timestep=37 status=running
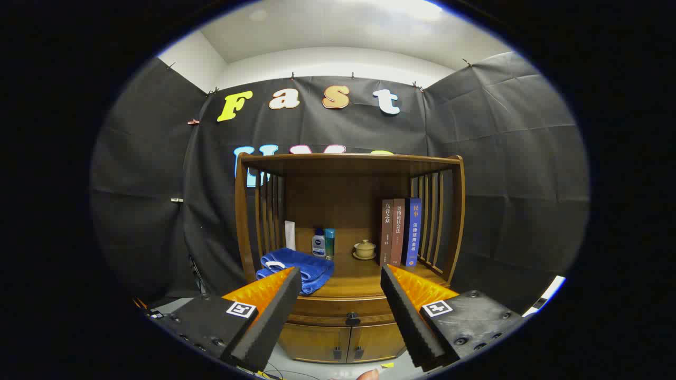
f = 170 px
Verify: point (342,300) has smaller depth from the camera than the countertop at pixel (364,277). Yes
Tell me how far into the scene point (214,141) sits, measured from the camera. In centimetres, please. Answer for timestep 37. 94
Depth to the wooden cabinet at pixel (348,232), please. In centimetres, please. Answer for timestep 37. 69
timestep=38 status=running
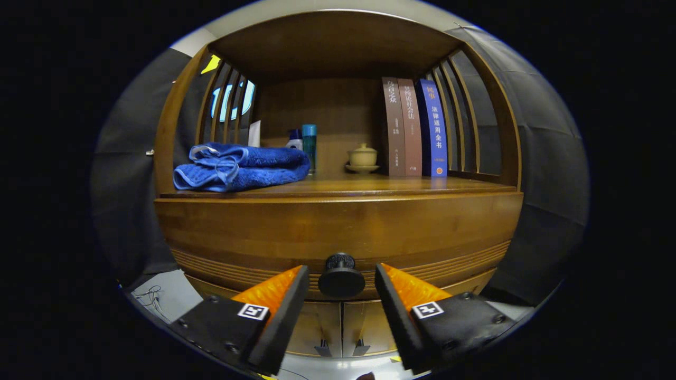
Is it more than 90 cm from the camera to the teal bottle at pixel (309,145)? No
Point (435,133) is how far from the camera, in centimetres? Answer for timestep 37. 106
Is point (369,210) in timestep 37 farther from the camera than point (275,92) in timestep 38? Yes
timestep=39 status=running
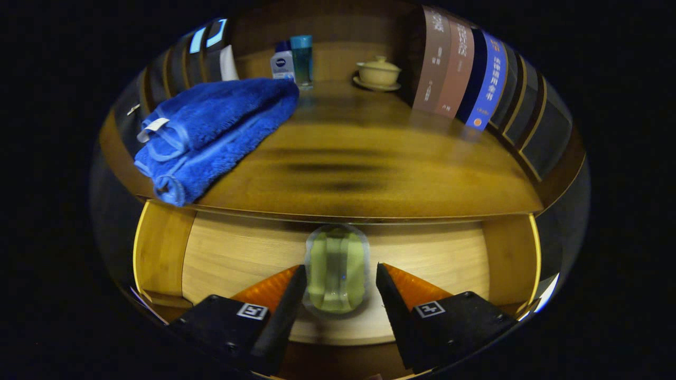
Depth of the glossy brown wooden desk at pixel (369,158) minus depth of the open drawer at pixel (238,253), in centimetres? -5
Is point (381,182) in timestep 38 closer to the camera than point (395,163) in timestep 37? Yes
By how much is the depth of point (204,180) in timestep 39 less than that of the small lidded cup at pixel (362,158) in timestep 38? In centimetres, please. 29
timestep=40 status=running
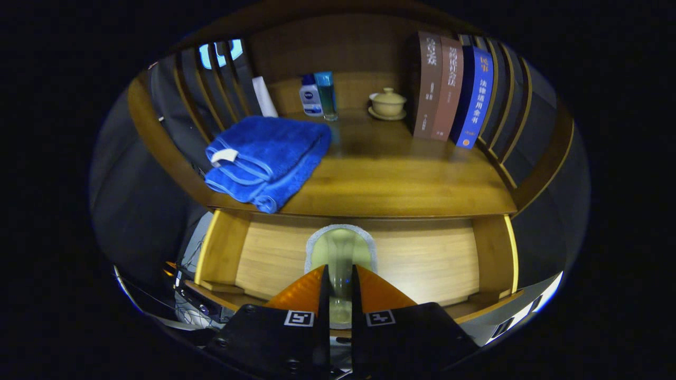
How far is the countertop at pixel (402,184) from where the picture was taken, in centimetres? 23
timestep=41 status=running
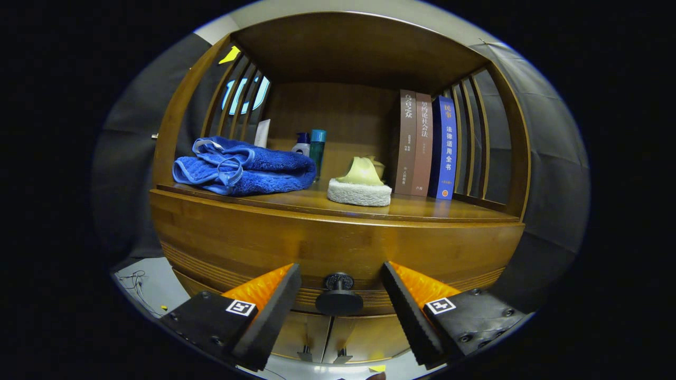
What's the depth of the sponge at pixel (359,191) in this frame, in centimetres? 18
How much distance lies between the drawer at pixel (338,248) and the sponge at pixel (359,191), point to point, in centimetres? 7
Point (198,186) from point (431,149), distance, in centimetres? 40
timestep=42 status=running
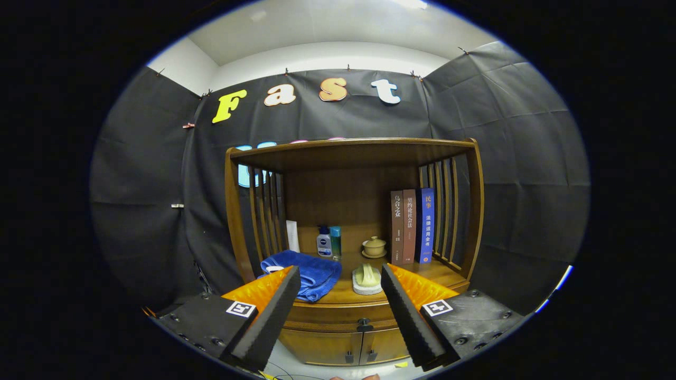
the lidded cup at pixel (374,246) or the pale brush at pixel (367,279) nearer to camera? pale brush
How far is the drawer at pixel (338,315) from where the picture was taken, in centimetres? 31
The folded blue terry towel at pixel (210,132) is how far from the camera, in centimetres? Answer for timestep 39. 10
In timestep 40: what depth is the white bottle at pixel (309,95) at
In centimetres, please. 33
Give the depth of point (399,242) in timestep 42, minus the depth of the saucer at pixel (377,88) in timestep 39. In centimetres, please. 25
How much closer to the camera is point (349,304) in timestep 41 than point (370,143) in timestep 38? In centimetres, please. 37
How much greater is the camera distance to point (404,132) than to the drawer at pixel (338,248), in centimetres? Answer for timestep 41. 18
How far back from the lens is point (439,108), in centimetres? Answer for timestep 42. 95
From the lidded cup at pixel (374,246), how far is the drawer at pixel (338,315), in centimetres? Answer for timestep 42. 29
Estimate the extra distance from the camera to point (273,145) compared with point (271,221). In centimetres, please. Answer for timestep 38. 31
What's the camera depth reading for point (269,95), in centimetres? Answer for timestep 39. 13
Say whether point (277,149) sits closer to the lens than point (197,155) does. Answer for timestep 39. No
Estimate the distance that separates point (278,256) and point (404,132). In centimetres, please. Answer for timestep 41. 33
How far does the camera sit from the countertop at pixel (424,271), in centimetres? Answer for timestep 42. 41
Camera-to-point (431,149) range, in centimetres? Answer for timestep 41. 32
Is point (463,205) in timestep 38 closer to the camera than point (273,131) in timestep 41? Yes
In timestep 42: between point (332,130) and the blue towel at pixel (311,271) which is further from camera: point (332,130)
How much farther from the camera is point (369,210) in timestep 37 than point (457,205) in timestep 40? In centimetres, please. 50
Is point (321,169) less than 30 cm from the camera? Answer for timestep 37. No
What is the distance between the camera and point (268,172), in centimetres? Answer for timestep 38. 20
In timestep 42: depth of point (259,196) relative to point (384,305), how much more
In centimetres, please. 14
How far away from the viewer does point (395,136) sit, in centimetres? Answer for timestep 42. 102
